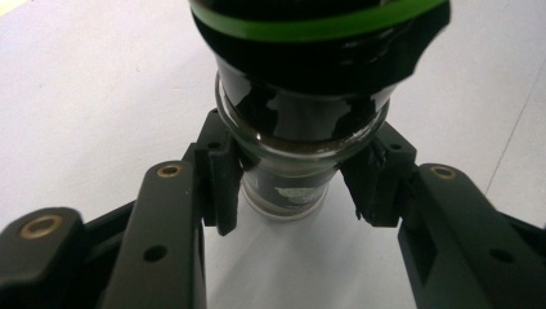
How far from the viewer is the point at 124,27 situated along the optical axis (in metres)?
0.18

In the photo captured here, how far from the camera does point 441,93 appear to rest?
0.16 meters

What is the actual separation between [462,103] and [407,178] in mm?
121

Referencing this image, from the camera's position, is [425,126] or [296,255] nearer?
[296,255]

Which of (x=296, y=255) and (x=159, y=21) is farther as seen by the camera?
(x=159, y=21)

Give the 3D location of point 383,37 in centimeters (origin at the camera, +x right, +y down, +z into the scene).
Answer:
(1.5, -1.6, 3.9)

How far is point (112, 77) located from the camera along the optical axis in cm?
16.4

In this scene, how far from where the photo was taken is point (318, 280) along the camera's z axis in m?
0.12

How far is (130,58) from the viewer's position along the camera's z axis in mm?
169

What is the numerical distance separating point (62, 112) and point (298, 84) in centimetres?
16.4

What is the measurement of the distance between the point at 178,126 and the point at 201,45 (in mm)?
58

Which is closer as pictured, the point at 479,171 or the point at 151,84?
the point at 479,171

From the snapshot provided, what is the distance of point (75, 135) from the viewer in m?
0.15

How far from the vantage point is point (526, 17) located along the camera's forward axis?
0.19 meters

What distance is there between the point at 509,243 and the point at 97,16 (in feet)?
0.77

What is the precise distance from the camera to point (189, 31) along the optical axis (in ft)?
0.59

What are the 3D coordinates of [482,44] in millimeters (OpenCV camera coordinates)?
(133, -70, 176)
